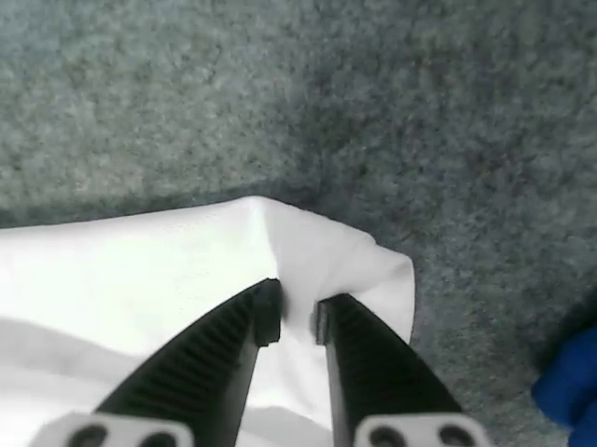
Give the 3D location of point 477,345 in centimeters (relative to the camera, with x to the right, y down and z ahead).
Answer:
(6.1, 4.3, 15.1)

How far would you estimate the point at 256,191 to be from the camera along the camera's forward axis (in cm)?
13.2

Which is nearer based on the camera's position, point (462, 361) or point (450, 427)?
point (450, 427)

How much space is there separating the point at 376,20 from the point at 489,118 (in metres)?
0.042

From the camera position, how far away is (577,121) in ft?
0.396

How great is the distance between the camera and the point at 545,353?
0.499 feet

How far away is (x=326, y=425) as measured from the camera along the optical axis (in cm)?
15.4

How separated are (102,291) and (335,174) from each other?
0.090 meters

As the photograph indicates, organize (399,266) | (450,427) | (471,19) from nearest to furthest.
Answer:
(450,427), (471,19), (399,266)

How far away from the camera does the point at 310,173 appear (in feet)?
0.423

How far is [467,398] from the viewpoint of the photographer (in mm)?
161

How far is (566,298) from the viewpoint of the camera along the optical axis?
5.61 inches

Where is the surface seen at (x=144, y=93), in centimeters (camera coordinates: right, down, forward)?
(-4.7, -3.8, 12.2)

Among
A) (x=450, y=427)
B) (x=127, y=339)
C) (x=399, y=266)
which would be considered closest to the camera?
(x=450, y=427)

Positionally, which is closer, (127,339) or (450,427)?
(450,427)

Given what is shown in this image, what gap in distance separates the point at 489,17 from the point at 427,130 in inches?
1.28

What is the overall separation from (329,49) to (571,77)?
6.7cm

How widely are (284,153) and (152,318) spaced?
0.076 m

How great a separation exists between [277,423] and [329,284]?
0.063 metres

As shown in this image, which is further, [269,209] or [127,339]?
[127,339]

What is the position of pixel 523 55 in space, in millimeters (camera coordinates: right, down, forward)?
(59, -46, 115)

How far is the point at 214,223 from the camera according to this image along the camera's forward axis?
13.4 centimetres

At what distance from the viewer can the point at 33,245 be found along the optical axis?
0.139 meters
